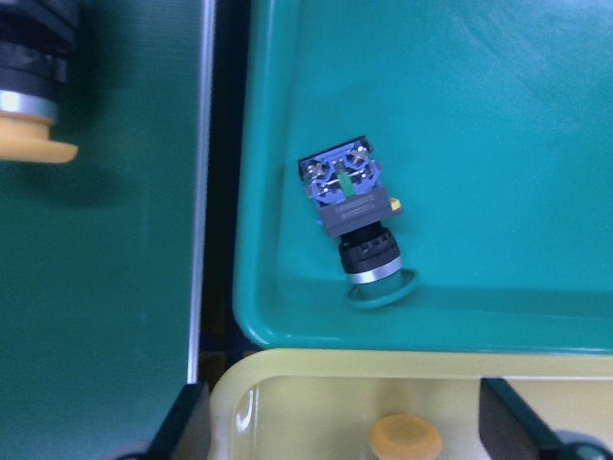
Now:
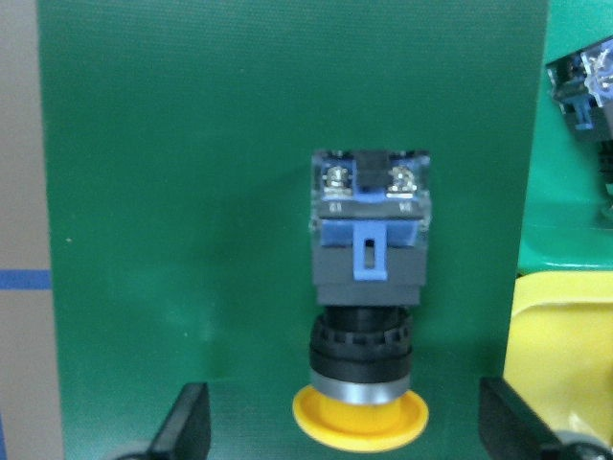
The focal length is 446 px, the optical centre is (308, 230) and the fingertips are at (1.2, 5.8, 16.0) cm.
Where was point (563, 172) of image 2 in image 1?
[321, 254]
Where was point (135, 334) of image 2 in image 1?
out of view
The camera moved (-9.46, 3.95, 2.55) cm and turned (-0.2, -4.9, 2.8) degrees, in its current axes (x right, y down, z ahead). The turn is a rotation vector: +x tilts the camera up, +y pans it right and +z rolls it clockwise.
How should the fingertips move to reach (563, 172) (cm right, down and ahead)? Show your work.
Same point in image 1: (321, 254)
Lens distortion: small
Without the rotation = (321, 254) rotated by (0.2, 4.9, -2.8) degrees = (360, 251)
Disparity in x = 360 − 563 = -203 px
Pixels from centre = 360 − 308 = 52 px
Depth = (focal length × move right − pixels from centre × move ahead) / disparity = (446 × (-9.46) − 52 × 2.55) / (-203) = (-4219.16 − 132.6) / (-203) = -4351.76 / (-203) = 21.4 cm
Right of the camera = (x − centre x) × depth / focal length = (563 − 308) × 21.4 / 446 = 12.2 cm
Down from the camera = (y − centre y) × depth / focal length = (172 − 230) × 21.4 / 446 = -2.8 cm
From the fingertips = (right, down, depth) − fingertips = (12.2, -2.8, 21.4) − (1.2, 5.8, 16.0) = (11.0, -8.6, 5.4) cm
Between the fingers? no
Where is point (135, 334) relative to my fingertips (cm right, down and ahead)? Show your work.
Same point in image 1: out of view, so can't triangulate
Estimated depth ≈ 14.5 cm
Right of the camera = (x − centre x) × depth / focal length = (135 − 308) × 14.5 / 446 = -5.6 cm
Down from the camera = (y − centre y) × depth / focal length = (334 − 230) × 14.5 / 446 = 3.4 cm
From the fingertips = (right, down, depth) − fingertips = (-5.6, 3.4, 14.5) − (1.2, 5.8, 16.0) = (-6.8, -2.4, -1.5) cm
Between the fingers? no
